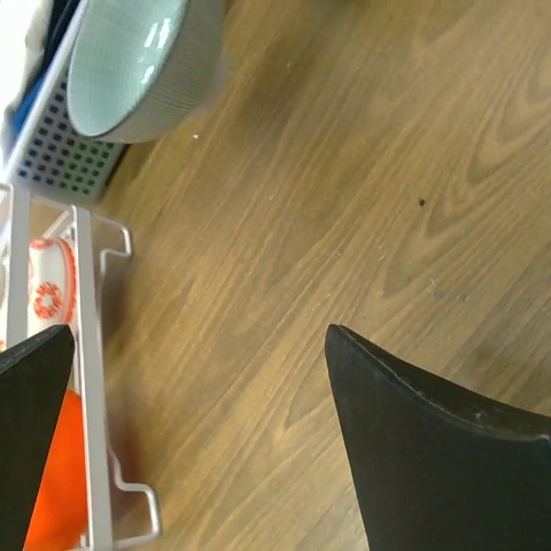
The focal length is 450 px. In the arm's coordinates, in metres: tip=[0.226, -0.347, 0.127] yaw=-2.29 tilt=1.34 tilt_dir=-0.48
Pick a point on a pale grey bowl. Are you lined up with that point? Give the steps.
Pale grey bowl: pixel (153, 40)
Going straight down, the gripper lands at: (365, 375)
Error right in the image ≈ -0.066 m
Error up in the image ≈ 0.203 m
Image right, in the arm's axes = (cos(yaw), sin(yaw)) = (cos(-2.29), sin(-2.29)) = (-0.659, -0.752)
Image up, in the arm's axes = (-sin(yaw), cos(yaw)) = (0.752, -0.659)
Move = error right × image right + error up × image up = -0.066 × (-0.659, -0.752) + 0.203 × (0.752, -0.659) = (0.196, -0.084) m
Goal = tip + move = (0.226, -0.347) + (0.196, -0.084) = (0.422, -0.431) m
Length of the move = √(0.196² + (-0.084)²) = 0.213 m
Lined up (within 0.02 m)? 0.213 ≥ 0.02, so no
